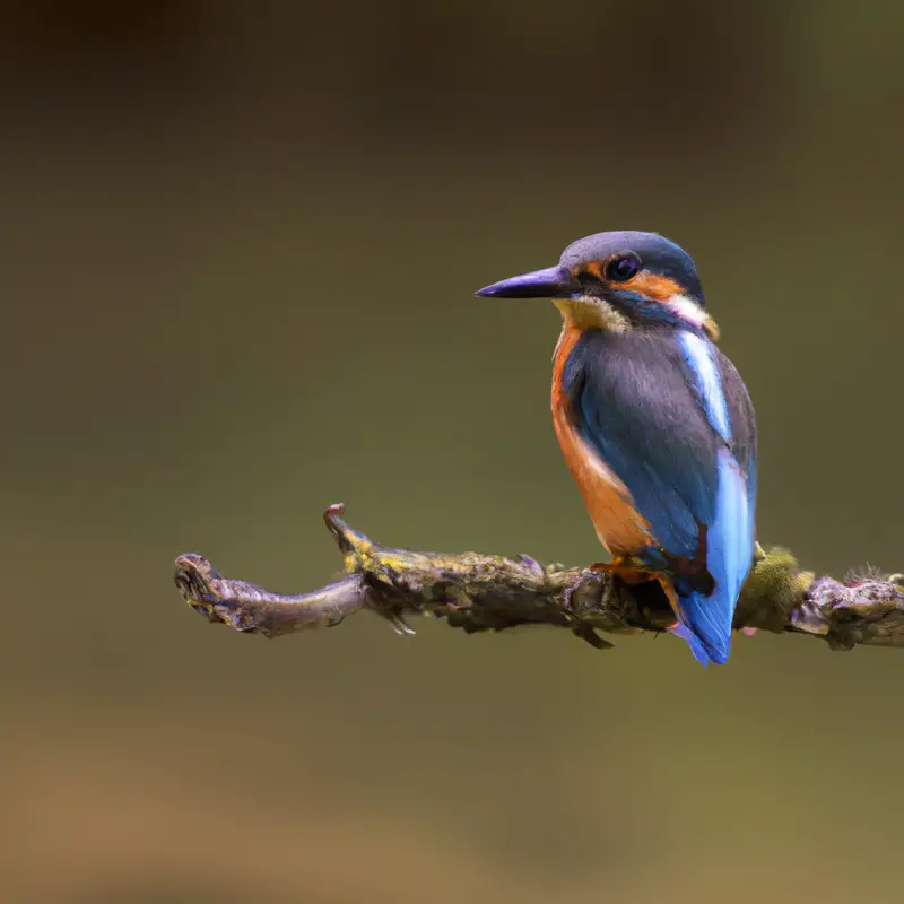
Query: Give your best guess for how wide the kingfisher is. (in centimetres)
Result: Approximately 5.5 cm.
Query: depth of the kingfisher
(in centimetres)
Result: I'd say 49.4 cm.
